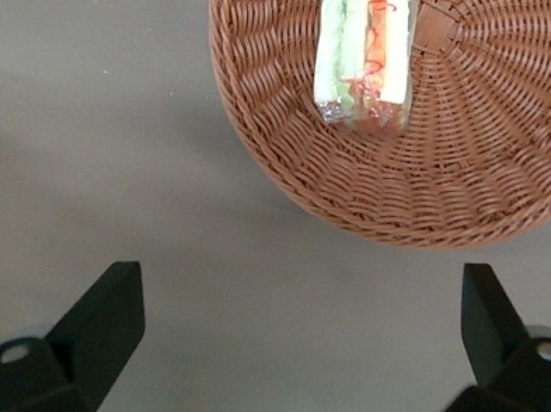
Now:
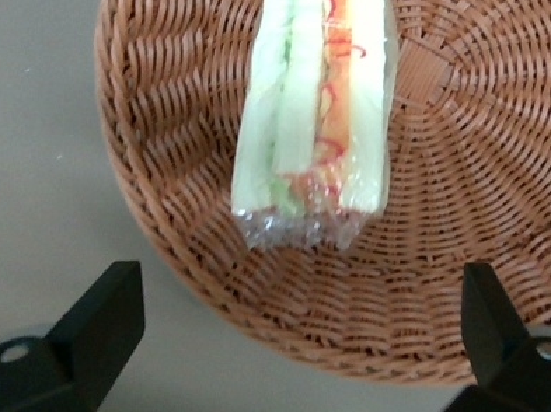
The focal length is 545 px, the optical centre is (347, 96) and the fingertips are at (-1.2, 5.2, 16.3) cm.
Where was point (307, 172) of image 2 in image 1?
[361, 79]
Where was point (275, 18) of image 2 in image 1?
out of view
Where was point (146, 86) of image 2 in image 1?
[242, 36]
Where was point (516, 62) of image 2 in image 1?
[504, 20]
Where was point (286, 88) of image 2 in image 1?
[345, 30]
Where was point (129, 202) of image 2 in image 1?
[230, 116]
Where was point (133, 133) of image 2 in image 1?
[234, 68]
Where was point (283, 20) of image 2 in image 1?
out of view
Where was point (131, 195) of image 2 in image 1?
[231, 110]
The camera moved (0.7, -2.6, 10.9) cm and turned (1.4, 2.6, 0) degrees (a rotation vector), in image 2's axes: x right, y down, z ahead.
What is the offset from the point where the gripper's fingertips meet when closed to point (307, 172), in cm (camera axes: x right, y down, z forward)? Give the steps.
Match in image 1: (361, 79)
Lens distortion: small
Without the rotation = (361, 79) rotated by (-1.4, -2.6, 0) degrees = (336, 92)
Shift in y = 92 − 172 = -80 px
Pixels from centre = 92 − 96 = -4 px
Depth = (focal length × move down − pixels from centre × move ahead) ÷ shift = (545 × (-2.6) − (-4) × 10.9) ÷ (-80) = (-1417 − (-43.6)) ÷ (-80) = -1373.4 ÷ (-80) = 17.2 cm
Right of the camera = (x − centre x) × depth ÷ focal length = (307 − 347) × 17.2 ÷ 545 = -1.3 cm
Down from the camera = (y − centre y) × depth ÷ focal length = (172 − 96) × 17.2 ÷ 545 = 2.4 cm
From the fingertips = (right, down, depth) − fingertips = (-1.3, 2.4, 17.2) − (-1.2, 5.2, 16.3) = (-0.1, -2.8, 0.9) cm
Would the fingertips close on that exact spot? no
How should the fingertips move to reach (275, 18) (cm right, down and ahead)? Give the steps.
Match in image 1: out of view, so can't triangulate
Depth ≈ 21.3 cm
Right of the camera = (x − centre x) × depth ÷ focal length = (275 − 347) × 21.3 ÷ 545 = -2.8 cm
Down from the camera = (y − centre y) × depth ÷ focal length = (18 − 96) × 21.3 ÷ 545 = -3.0 cm
From the fingertips = (right, down, depth) − fingertips = (-2.8, -3.0, 21.3) − (-1.2, 5.2, 16.3) = (-1.6, -8.2, 5.0) cm
Would the fingertips close on that exact spot? no
